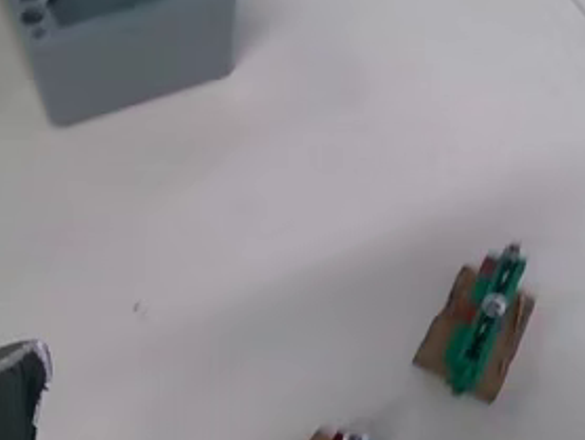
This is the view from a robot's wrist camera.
Relative to the camera, point (x=137, y=165) sits at a depth of 27.2 cm.
The camera is separated from point (x=102, y=106) by 27.9 cm.
From the lens, point (x=449, y=436) is about 23.4 cm away.
Measured from the camera, point (x=438, y=380) is 24.2 cm away.
Of the two, point (x=186, y=51) and point (x=308, y=436), the one nearest the camera is point (x=308, y=436).
From the lens, point (x=329, y=312) is about 24.8 cm away.
From point (x=449, y=436) to point (x=137, y=165) it is 13.1 cm.
A string stretched from point (x=329, y=312) to point (x=438, y=380) would measure 3.8 cm.
